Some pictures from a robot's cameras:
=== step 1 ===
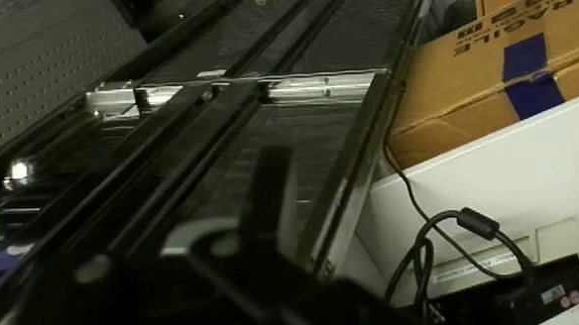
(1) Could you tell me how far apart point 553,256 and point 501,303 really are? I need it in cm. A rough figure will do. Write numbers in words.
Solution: Six centimetres.
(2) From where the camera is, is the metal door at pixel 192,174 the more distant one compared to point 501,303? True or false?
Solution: True.
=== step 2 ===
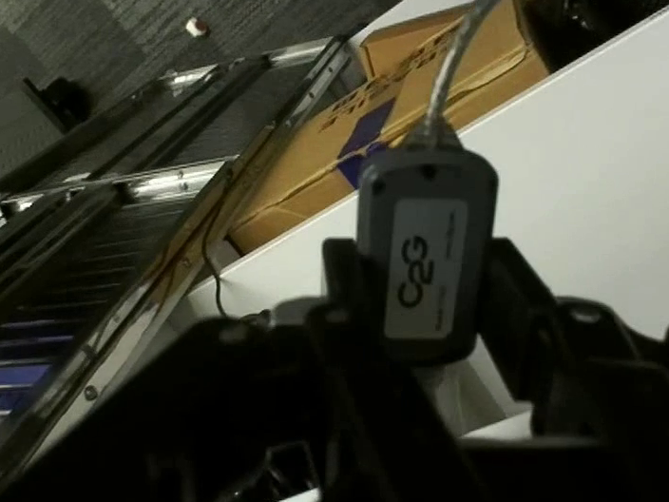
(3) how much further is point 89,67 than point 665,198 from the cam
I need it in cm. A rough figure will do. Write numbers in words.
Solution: One hundred twenty-four centimetres.
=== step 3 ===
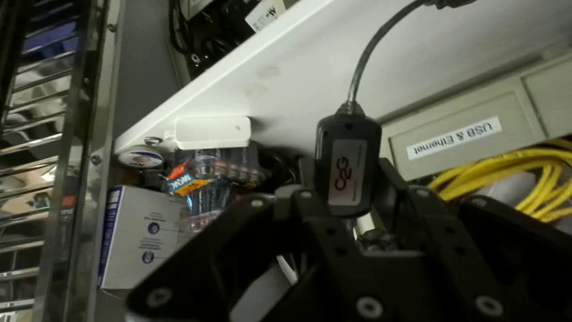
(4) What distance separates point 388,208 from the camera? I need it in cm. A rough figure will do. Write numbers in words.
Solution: Fourteen centimetres.
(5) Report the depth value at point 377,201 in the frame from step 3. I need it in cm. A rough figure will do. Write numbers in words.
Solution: Sixteen centimetres.
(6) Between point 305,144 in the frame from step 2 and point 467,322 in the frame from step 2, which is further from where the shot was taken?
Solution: Point 305,144 in the frame from step 2.
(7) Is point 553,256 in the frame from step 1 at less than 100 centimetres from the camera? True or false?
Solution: True.
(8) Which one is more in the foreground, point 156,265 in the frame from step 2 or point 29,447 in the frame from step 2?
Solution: Point 29,447 in the frame from step 2.
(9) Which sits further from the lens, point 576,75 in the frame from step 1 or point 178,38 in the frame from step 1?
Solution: Point 178,38 in the frame from step 1.
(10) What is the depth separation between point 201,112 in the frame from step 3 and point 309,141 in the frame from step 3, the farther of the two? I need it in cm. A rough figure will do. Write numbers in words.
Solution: Nine centimetres.
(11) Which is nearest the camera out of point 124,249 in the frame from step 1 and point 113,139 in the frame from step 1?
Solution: Point 124,249 in the frame from step 1.
